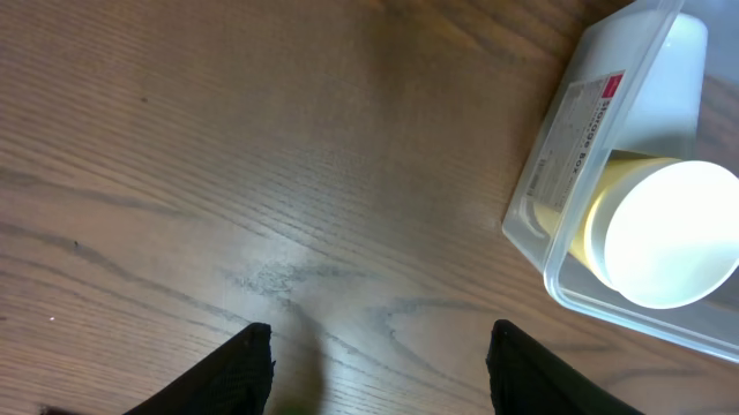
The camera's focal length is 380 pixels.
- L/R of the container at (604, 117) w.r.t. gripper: right
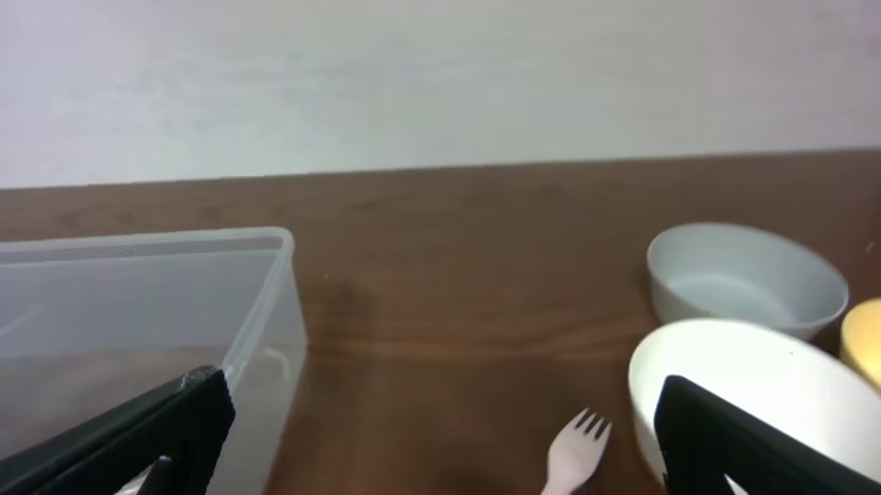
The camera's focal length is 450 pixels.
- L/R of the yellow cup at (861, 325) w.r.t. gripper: right
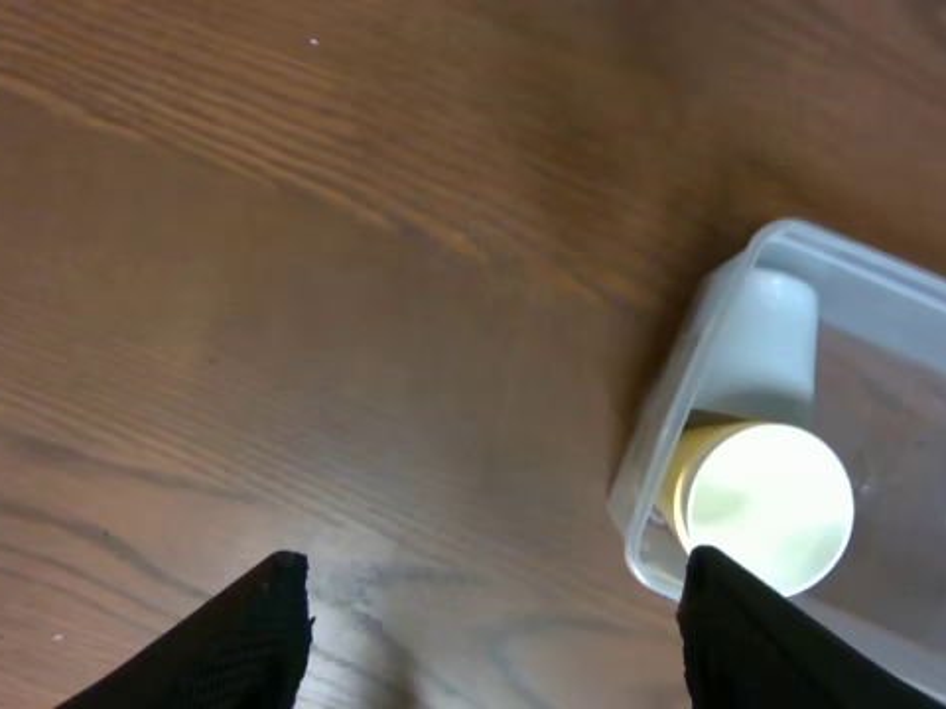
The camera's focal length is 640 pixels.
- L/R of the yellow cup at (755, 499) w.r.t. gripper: right
